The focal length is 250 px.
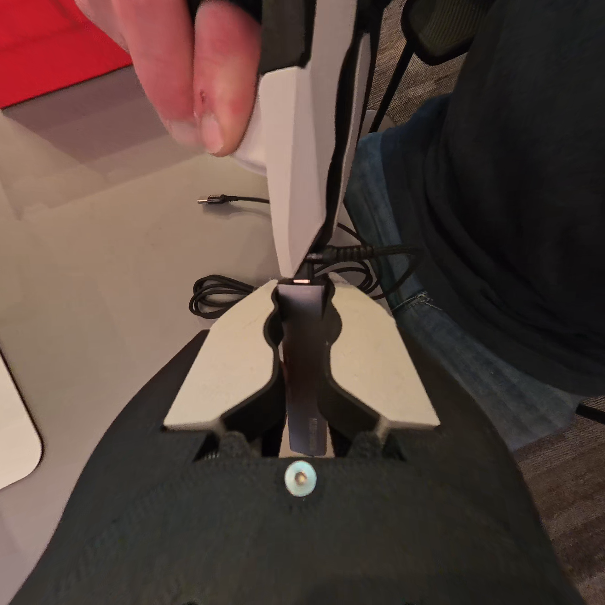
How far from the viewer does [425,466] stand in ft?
0.177

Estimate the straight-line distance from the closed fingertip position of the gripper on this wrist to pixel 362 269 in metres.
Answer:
0.161

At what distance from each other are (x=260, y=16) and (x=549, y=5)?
0.217 metres

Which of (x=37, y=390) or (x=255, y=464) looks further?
(x=37, y=390)

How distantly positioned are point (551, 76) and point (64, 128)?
452 millimetres

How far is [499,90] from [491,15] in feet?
0.203

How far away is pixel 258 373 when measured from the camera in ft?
0.247

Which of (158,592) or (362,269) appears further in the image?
(362,269)

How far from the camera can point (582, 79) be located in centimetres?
15.9

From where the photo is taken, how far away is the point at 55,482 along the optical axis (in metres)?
0.273

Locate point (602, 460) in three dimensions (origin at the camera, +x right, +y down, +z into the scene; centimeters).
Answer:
(117.9, 62.2, 99.9)

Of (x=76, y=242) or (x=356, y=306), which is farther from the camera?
(x=76, y=242)

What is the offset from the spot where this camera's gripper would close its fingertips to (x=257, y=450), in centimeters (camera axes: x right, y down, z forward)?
(-4.7, 16.4, 12.0)

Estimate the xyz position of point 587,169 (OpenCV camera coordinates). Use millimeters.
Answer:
(192, -90, 171)

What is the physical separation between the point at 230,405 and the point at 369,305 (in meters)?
0.065

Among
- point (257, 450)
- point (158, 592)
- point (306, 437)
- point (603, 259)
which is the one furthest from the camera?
point (257, 450)

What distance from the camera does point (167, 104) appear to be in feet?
0.295

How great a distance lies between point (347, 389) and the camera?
70 mm

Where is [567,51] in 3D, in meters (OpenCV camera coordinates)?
(0.168, -0.159, 0.161)

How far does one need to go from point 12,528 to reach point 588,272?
1.968 feet

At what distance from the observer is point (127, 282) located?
282 millimetres

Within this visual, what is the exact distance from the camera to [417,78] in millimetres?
1025

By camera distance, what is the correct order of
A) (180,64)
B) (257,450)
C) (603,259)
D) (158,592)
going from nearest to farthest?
(158,592), (180,64), (603,259), (257,450)

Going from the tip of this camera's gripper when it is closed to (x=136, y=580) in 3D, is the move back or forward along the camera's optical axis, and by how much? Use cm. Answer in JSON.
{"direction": "back", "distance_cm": 10.5}

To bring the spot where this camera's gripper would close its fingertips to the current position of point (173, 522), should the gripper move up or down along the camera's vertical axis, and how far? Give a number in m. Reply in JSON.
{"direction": "down", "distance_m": 0.048}

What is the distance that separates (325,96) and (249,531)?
109mm

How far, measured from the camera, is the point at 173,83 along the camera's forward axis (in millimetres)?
86
